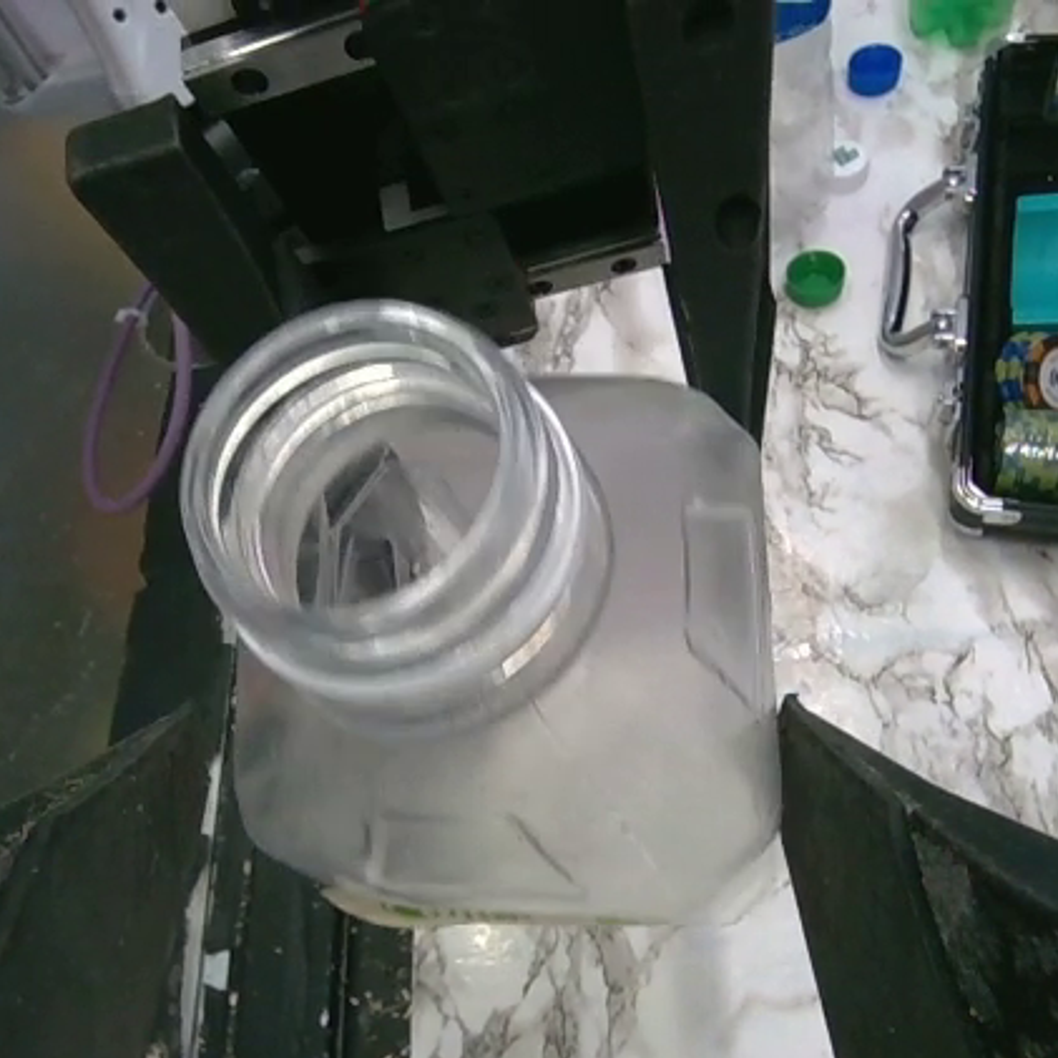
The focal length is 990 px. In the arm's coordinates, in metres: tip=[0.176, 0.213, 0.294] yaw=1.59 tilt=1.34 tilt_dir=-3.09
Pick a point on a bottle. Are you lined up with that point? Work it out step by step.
Bottle: at (483, 576)
Spot straight below the gripper: (631, 968)
Error right in the image ≈ 0.011 m (measured in the arm's xy plane; from this camera angle, the point appears left of the landing spot)
Error up in the image ≈ -0.001 m
Image right, in the arm's axes = (cos(yaw), sin(yaw)) = (cos(1.59), sin(1.59)) = (-0.019, 1.000)
Image up, in the arm's axes = (-sin(yaw), cos(yaw)) = (-1.000, -0.019)
Move = error right * image right + error up * image up = 0.011 * (-0.019, 1.000) + (-0.001) * (-1.000, -0.019) = (0.001, 0.011) m
Goal = tip + move = (0.176, 0.213) + (0.001, 0.011) = (0.177, 0.224) m
Length of the move = sqrt(0.001^2 + 0.011^2) = 0.011 m
Lined up (within 0.02 m)? 0.011 < 0.02, so yes
